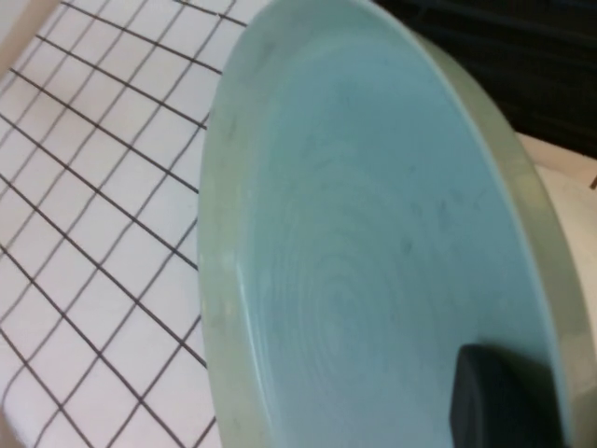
Input: Checking: how far is the gridded table located at (x=102, y=216) from my camera right now (m)?
Output: 0.348 m
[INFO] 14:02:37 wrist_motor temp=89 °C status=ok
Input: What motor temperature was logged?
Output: 89 °C
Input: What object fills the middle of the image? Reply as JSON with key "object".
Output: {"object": "plate"}
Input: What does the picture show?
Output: A close-up of a tilted pale blue-green plate, with a dark gripper part at the lower right and a white surface with a dark grid behind it.
Input: I want to know how far the spot at (x=185, y=340) is from the camera. Use m.
Output: 0.292 m
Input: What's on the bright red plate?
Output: The plate is pale blue-green, not red.
